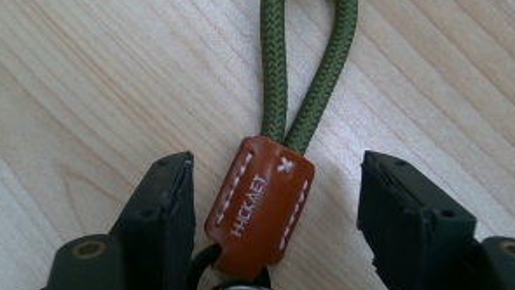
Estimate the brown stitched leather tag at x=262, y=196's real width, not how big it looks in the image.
2.4 centimetres.
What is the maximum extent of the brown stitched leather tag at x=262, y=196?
3.9 centimetres.
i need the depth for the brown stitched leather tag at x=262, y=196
10.7 centimetres.
